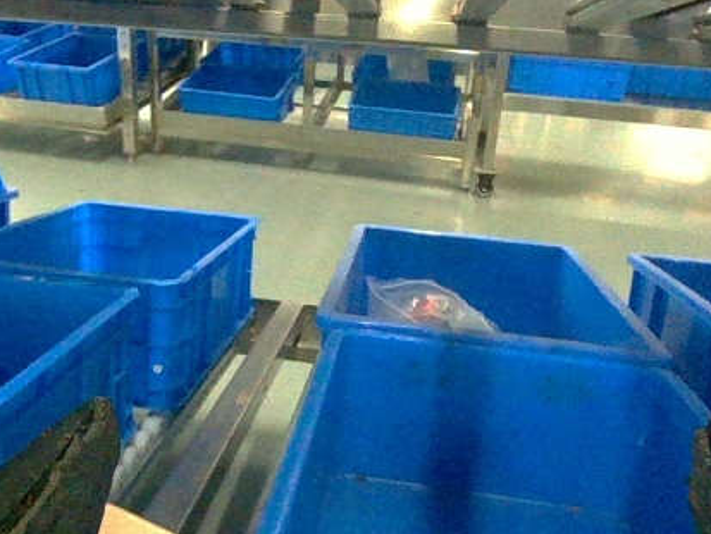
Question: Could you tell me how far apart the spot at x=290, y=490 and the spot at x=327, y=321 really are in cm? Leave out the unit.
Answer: 26.3

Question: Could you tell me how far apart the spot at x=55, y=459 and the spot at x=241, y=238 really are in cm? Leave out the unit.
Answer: 98.0

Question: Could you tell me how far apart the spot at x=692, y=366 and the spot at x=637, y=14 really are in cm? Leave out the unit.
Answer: 41.7

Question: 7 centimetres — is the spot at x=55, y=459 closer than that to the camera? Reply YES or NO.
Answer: NO

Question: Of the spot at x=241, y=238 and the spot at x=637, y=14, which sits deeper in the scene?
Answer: spot at x=241, y=238

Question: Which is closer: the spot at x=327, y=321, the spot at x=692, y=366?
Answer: spot at x=327, y=321

